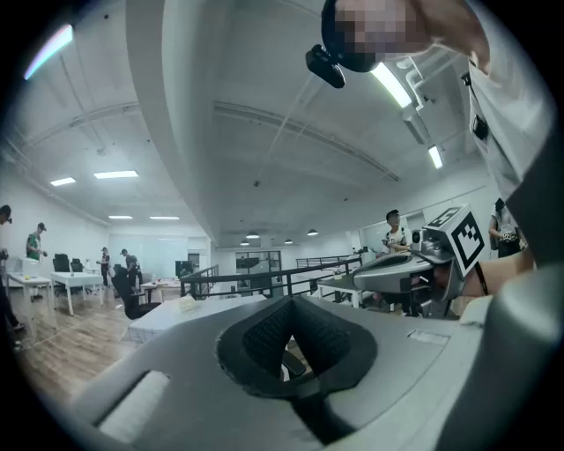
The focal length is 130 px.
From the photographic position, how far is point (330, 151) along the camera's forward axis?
269.8 centimetres

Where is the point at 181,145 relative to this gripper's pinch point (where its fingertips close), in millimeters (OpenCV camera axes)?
(-931, -762, 809)

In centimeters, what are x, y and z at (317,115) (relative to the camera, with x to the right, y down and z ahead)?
(56.2, -180.7, 181.8)

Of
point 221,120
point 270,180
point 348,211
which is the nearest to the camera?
point 221,120

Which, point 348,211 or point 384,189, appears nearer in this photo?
point 384,189

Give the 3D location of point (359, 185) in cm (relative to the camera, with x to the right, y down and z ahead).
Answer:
(261.1, -135.5, 417.3)

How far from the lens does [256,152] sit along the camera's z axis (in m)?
2.585

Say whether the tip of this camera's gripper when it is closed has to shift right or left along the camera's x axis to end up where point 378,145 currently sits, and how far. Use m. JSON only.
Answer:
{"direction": "right", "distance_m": 2.169}

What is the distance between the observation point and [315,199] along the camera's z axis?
4.738m

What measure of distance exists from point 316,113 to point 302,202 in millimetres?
3224

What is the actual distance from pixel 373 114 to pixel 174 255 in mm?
7252

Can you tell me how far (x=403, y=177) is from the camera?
11.450ft

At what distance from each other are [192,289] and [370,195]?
579.4 cm

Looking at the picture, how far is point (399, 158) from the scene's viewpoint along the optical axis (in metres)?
2.732

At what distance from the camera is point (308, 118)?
186.7 centimetres

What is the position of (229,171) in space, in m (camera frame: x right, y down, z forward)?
(-1.325, -1.299, 2.998)

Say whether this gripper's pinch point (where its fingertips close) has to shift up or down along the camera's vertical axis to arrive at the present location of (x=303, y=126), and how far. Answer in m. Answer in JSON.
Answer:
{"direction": "up", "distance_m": 1.740}

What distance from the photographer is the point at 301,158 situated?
2859mm

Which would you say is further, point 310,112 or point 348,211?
point 348,211

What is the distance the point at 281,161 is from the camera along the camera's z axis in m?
2.913

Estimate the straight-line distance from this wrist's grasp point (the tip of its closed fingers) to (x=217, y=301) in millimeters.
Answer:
1632

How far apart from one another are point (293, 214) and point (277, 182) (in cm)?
204.5

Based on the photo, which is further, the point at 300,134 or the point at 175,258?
the point at 175,258

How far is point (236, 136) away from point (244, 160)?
0.682 m

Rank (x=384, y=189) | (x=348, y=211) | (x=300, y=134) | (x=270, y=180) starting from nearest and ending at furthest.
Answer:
1. (x=300, y=134)
2. (x=270, y=180)
3. (x=384, y=189)
4. (x=348, y=211)

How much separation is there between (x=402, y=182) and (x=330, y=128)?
350.6 centimetres

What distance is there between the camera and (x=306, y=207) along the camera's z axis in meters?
5.110
